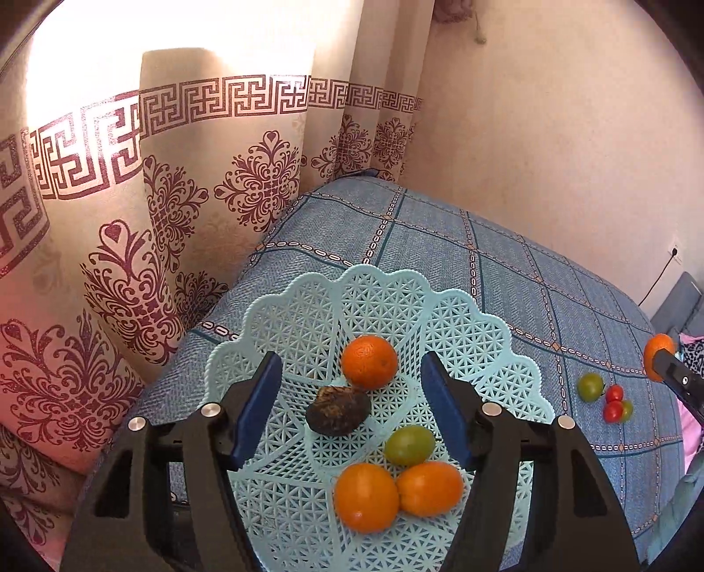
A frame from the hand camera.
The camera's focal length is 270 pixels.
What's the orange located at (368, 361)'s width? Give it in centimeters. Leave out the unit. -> 3.8
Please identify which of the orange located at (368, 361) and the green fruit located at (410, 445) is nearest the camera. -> green fruit
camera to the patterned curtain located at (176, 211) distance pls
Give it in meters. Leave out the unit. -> 0.259
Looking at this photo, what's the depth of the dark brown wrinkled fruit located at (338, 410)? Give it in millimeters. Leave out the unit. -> 146
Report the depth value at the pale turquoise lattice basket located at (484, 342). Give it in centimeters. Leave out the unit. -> 18.9
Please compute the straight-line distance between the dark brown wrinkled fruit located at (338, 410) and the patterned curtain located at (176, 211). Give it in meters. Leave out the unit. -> 0.276
